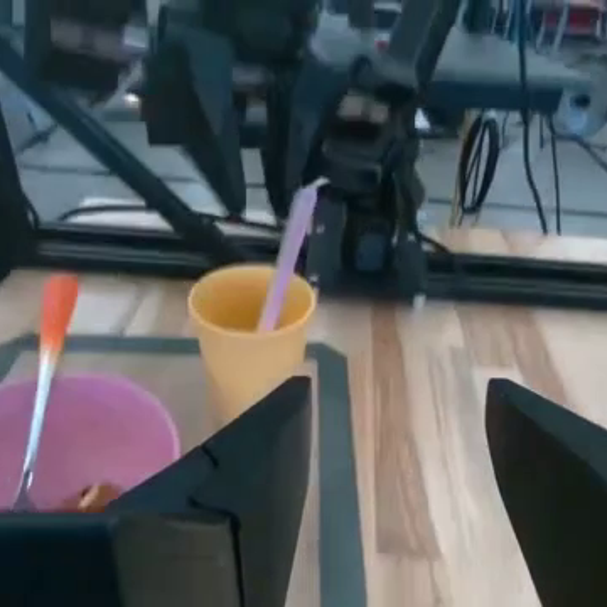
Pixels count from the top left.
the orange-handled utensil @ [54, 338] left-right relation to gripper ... left
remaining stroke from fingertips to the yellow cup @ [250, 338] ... 19.5 centimeters
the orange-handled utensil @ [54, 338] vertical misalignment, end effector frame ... down by 7.7 centimeters
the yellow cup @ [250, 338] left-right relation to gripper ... left
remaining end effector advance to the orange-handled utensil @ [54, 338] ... 20.3 centimeters
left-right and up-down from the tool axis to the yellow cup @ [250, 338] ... left by 6.8 centimeters and down by 7.3 centimeters
